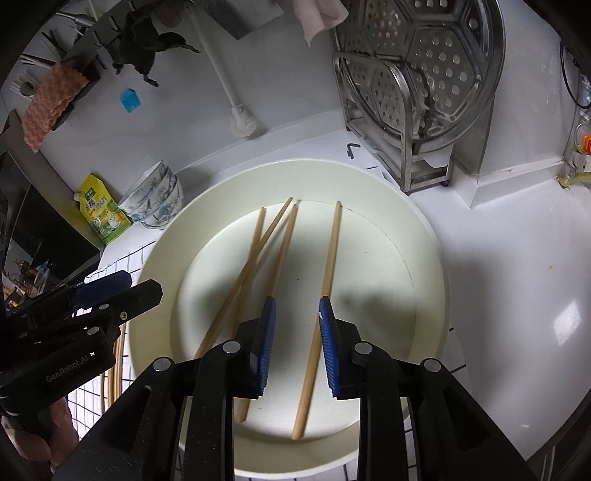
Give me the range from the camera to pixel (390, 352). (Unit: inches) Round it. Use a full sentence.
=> The estimated depth of pixel (390, 352) from the camera is 6in.
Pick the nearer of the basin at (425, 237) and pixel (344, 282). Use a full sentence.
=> From the camera's viewpoint, the closer of the basin at (425, 237) and pixel (344, 282) is the basin at (425, 237).
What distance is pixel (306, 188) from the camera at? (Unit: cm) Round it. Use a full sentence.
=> The camera sees pixel (306, 188) at a depth of 26cm.
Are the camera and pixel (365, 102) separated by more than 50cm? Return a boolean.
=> False
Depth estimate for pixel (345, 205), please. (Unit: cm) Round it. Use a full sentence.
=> Seen from the camera, pixel (345, 205) lies at a depth of 25cm.
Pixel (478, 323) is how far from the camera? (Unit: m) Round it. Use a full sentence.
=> The camera is separated from pixel (478, 323) by 0.16m.
